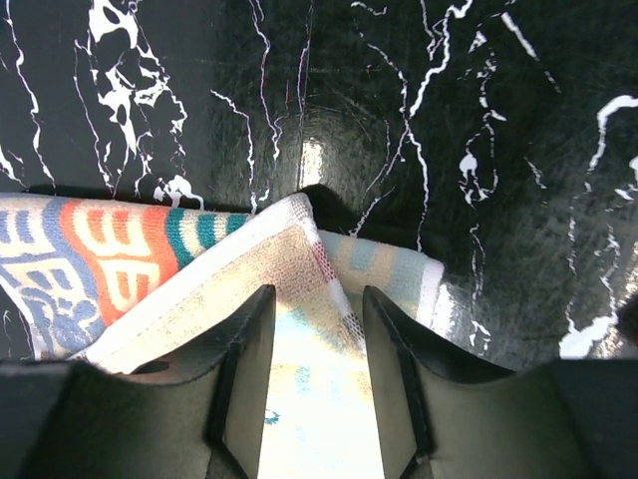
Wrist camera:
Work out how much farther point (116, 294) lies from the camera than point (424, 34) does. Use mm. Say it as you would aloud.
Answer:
eighty-two millimetres
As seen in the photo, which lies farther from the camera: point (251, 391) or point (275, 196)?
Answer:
point (275, 196)
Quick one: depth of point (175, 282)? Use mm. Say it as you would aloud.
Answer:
one hundred eighty-eight millimetres
